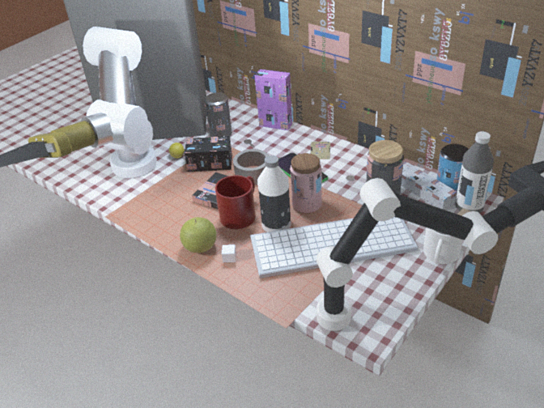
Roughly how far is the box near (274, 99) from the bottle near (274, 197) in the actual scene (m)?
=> 0.46 m
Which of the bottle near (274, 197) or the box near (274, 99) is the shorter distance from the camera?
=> the bottle
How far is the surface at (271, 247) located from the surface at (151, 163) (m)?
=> 0.47 m
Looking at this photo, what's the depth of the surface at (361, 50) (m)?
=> 1.67 m
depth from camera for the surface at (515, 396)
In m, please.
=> 1.73 m
